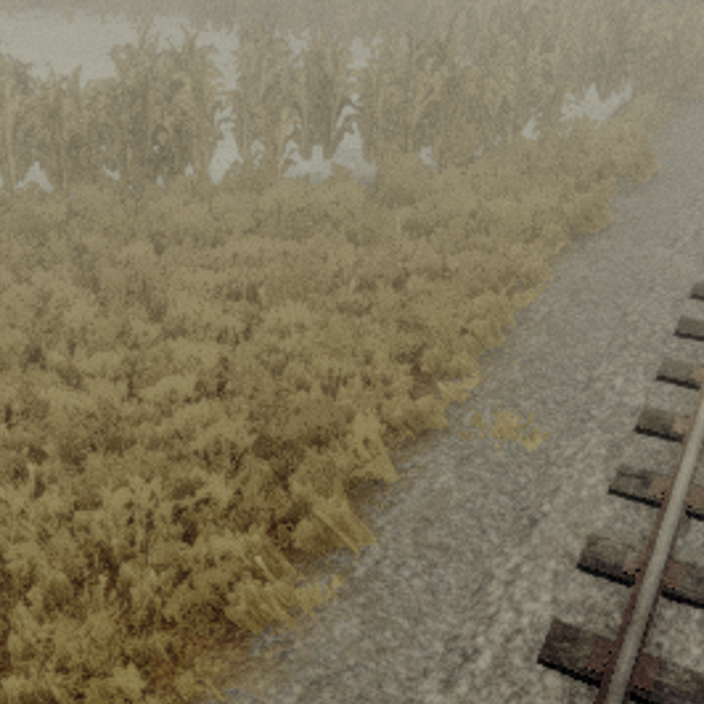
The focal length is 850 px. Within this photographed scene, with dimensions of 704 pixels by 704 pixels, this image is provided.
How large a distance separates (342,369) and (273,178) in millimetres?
6801

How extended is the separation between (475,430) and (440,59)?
1101 centimetres

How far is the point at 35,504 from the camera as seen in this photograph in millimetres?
6793

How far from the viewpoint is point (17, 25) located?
28262mm

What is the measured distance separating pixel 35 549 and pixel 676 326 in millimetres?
7053

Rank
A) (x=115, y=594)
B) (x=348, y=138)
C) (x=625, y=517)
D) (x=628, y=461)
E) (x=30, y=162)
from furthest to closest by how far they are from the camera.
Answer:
1. (x=348, y=138)
2. (x=30, y=162)
3. (x=628, y=461)
4. (x=625, y=517)
5. (x=115, y=594)

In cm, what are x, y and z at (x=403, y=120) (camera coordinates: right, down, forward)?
(74, -378, 1609)

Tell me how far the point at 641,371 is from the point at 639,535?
2629mm

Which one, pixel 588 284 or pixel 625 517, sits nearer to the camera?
pixel 625 517

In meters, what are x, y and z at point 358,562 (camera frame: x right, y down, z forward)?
(0.05, 1.65, 6.53)

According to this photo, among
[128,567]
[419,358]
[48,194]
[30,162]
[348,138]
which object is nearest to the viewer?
[128,567]

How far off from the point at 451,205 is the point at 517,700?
30.4 feet

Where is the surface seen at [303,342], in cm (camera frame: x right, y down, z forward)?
(-57, -5, 952)

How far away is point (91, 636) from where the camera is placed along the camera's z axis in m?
5.63

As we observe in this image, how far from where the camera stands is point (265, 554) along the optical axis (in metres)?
6.62

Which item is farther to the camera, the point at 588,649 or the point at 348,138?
the point at 348,138

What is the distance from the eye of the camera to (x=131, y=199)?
13.7 metres

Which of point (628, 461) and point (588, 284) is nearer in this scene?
point (628, 461)

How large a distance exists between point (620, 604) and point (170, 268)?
747 cm

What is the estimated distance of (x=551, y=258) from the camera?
12.5 m

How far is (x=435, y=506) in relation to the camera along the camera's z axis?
707 centimetres

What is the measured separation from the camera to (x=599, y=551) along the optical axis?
6.38 meters

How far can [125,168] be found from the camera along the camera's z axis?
49.9 ft
